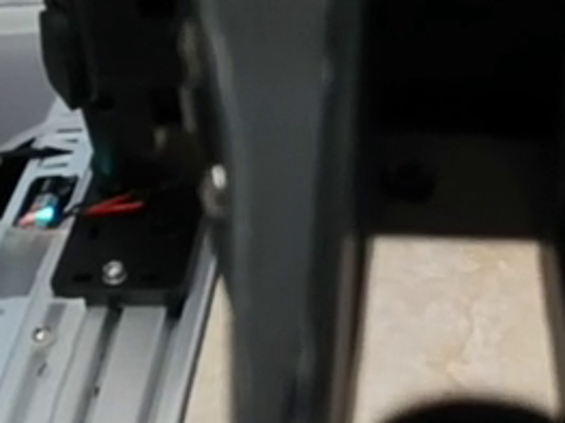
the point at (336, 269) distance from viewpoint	3.4 inches.
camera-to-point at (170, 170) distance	23.1 inches.
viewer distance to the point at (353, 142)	3.6 inches.
